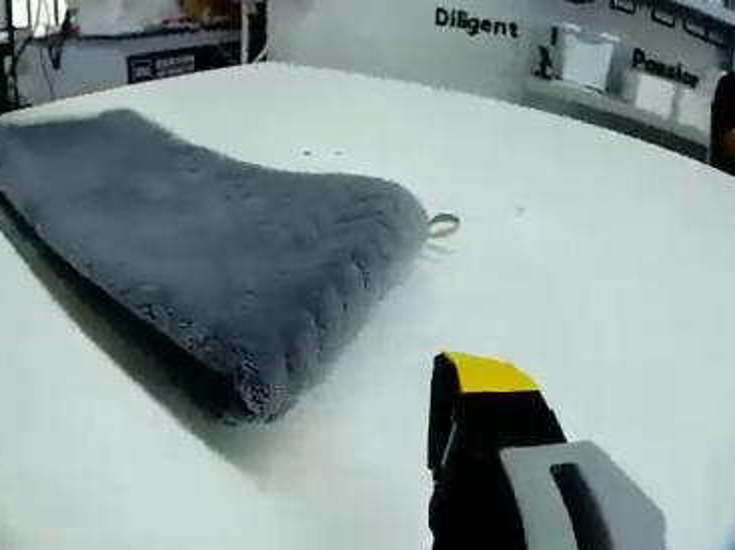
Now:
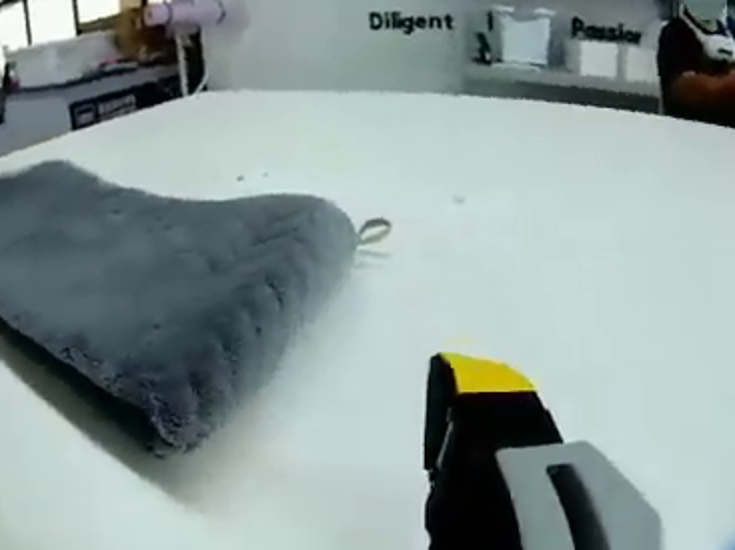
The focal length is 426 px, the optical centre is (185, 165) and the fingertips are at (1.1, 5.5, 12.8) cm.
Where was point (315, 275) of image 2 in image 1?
[396, 261]
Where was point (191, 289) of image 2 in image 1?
[273, 260]
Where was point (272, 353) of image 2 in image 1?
[349, 333]
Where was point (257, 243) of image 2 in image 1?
[340, 221]
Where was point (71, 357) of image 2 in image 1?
[152, 313]
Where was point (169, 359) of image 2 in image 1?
[263, 327]
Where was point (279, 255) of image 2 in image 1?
[365, 236]
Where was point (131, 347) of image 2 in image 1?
[222, 310]
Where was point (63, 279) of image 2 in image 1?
[135, 233]
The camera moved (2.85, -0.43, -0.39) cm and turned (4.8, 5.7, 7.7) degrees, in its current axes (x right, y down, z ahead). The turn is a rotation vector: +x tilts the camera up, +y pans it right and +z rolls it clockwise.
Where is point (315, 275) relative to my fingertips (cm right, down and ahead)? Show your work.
In image 1: (396, 261)
Lens distortion: too large to triangulate
Estimated depth ≈ 20.6 cm
Right of the camera ≈ 6.7 cm
Down from the camera ≈ 5.6 cm
Offset = (right, down, depth) - fingertips = (6.7, 5.6, 20.6) - (1.1, 5.5, 12.8) = (5.6, 0.1, 7.8) cm
Would the fingertips close on that exact spot? no
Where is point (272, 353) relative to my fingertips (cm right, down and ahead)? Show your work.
In image 1: (349, 333)
Lens distortion: too large to triangulate
Estimated depth ≈ 17.2 cm
Right of the camera ≈ 3.8 cm
Down from the camera ≈ 8.3 cm
Offset = (right, down, depth) - fingertips = (3.8, 8.3, 17.2) - (1.1, 5.5, 12.8) = (2.7, 2.8, 4.4) cm
Would the fingertips close on that exact spot? no
